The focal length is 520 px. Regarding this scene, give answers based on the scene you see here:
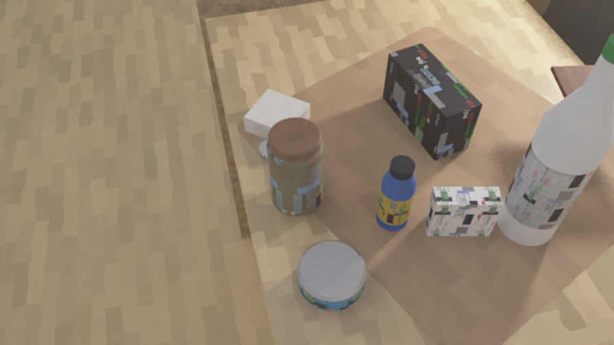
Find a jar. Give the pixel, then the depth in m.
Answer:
(295,165), 0.641 m

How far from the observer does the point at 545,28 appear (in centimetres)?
100.2

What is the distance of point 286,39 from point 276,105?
21.7 cm

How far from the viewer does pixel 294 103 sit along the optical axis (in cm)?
82.8

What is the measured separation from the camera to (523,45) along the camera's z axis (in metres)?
0.97

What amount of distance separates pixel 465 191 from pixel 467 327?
166 millimetres

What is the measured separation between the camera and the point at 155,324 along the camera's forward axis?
1.55 metres

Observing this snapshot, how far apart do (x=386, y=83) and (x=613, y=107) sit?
373mm

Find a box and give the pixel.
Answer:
[462, 211]

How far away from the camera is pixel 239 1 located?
1.07m

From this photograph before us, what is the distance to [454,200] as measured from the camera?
656mm

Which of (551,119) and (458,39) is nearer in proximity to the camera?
(551,119)

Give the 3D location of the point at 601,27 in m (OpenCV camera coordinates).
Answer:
(0.551, -0.271, 0.980)

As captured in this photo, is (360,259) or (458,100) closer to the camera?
(360,259)

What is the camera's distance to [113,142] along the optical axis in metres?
2.01

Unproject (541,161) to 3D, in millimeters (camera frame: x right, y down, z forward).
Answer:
(265, -12, 594)

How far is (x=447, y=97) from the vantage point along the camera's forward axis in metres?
0.74

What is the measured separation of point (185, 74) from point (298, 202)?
170.7 cm

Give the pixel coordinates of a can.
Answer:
(331,275)

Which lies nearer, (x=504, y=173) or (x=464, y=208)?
(x=464, y=208)
